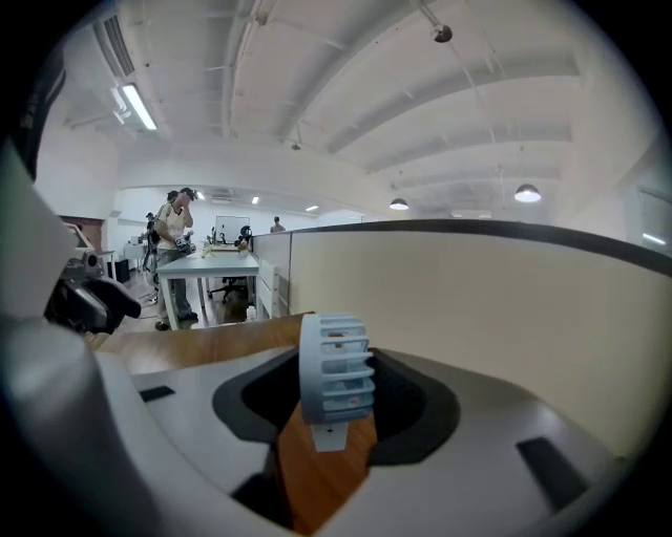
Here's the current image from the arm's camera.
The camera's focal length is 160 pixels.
The camera is separated from pixel (256, 272) by 44.1in.
In this image, the depth of pixel (332, 295) is roughly 16.3in.
Seen from the camera, pixel (251, 272) lies at a depth of 43.3in.
In this image, the depth of pixel (396, 192) is roughly 189.3in.
Going straight from pixel (273, 317) to pixel (396, 192) covers 216.5in.
The camera is separated from pixel (458, 172) by 124.8in.
